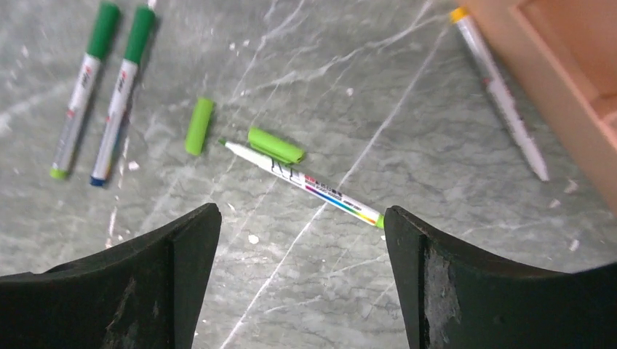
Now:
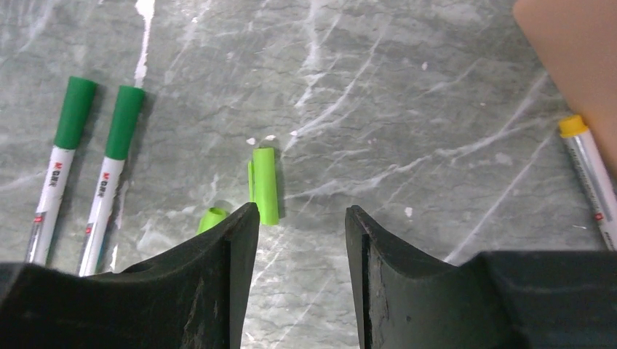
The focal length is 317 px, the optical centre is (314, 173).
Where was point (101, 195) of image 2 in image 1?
[119, 90]
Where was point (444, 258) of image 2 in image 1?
[379, 127]
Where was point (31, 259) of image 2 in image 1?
[62, 148]
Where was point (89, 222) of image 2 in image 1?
[108, 115]
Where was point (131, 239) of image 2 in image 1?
[140, 131]
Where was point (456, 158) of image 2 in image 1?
[381, 48]
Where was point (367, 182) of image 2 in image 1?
[318, 71]
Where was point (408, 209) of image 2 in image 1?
[349, 89]
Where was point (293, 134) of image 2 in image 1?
[263, 38]
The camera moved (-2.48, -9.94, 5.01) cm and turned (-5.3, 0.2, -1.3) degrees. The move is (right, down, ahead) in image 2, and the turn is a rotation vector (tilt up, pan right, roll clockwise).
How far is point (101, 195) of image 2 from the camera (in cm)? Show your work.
Match in image 1: (119, 90)
Lens distortion: small
Corrected for the turn = (119, 90) rotated by (5.3, -0.2, 1.3) degrees = (114, 53)
Disparity in y = 53 − 195 = -142 px
Pixels from centre = 53 − 173 = -120 px
Depth = (focal length × move down − pixels from centre × move ahead) ÷ disparity = (317 × (-9.94) − (-120) × 5.01) ÷ (-142) = (-3150.98 − (-601.2)) ÷ (-142) = -2549.78 ÷ (-142) = 18.0 cm
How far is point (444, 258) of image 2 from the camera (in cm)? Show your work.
Match in image 1: (379, 127)
Lens distortion: small
Corrected for the turn = (379, 127) rotated by (5.3, -0.2, 1.3) degrees = (380, 98)
Disparity in y = 98 − 258 = -160 px
Pixels from centre = 98 − 173 = -75 px
Depth = (focal length × move down − pixels from centre × move ahead) ÷ disparity = (317 × (-9.94) − (-75) × 5.01) ÷ (-160) = (-3150.98 − (-375.75)) ÷ (-160) = -2775.23 ÷ (-160) = 17.3 cm
